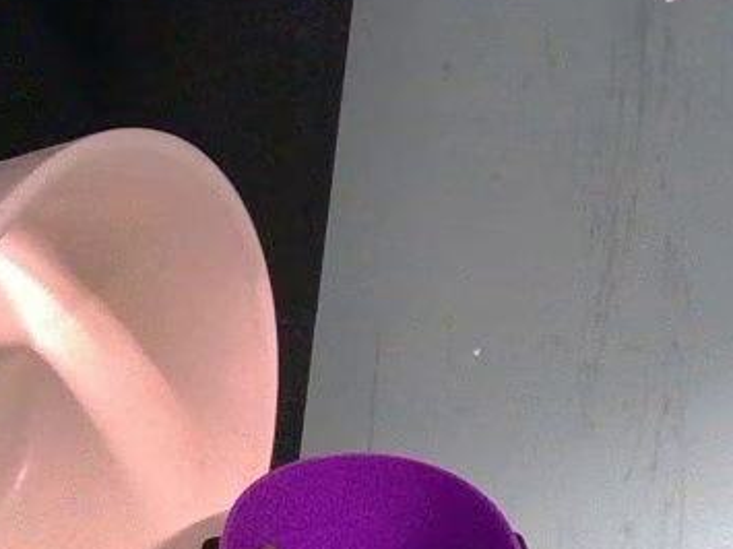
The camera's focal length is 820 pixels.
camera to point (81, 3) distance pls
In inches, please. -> 10.0 in.
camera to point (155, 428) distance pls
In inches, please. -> 9.0 in.
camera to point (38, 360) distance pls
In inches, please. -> 8.9 in.
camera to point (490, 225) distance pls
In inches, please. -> 29.2 in.
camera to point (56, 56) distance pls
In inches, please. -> 9.7 in.
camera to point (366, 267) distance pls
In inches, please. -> 30.3 in.
